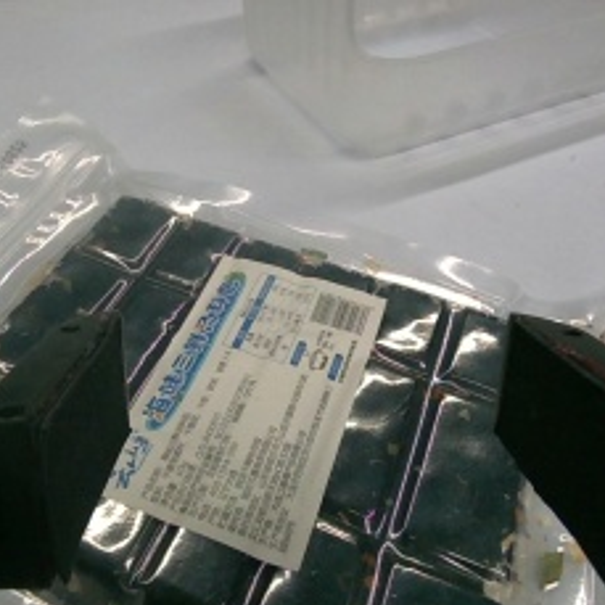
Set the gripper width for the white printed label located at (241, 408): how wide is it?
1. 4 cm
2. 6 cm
2. 6 cm
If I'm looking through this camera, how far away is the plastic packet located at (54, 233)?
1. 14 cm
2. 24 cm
2. 24 cm
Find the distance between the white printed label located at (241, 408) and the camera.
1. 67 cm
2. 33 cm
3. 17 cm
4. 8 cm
3. 17 cm
